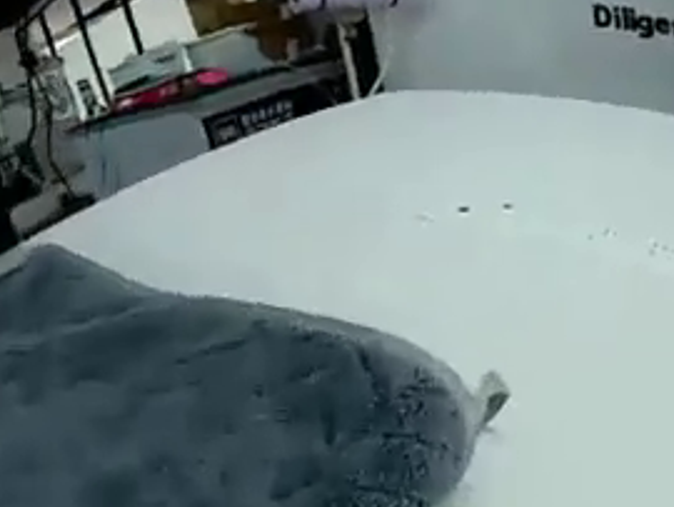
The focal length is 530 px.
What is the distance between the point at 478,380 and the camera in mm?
209

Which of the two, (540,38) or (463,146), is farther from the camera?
(540,38)

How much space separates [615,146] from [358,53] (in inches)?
85.28

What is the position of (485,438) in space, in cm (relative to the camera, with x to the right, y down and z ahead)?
(5.6, 6.4, 17.9)

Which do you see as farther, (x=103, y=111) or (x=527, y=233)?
(x=103, y=111)

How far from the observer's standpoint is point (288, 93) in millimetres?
2357

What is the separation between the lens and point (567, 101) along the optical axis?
0.78 m

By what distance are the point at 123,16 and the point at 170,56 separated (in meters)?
2.74

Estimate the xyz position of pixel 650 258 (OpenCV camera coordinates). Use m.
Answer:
(0.196, -0.010, 0.288)

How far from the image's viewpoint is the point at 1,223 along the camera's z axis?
2.056 feet

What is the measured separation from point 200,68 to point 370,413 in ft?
8.58

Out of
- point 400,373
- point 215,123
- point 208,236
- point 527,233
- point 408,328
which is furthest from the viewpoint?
point 215,123

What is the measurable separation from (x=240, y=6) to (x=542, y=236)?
259.5 centimetres

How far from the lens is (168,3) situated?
4203 mm

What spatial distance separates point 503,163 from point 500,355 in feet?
1.01

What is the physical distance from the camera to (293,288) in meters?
0.31

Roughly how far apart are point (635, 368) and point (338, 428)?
14.8cm

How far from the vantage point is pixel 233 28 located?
2421 millimetres

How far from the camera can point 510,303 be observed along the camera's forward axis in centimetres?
26.1

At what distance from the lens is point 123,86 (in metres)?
2.54

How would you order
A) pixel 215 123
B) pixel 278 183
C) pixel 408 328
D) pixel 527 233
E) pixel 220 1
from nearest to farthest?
pixel 408 328 < pixel 527 233 < pixel 278 183 < pixel 215 123 < pixel 220 1

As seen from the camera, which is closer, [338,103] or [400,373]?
[400,373]

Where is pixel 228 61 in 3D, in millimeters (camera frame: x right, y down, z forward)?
(-484, -972, 2445)
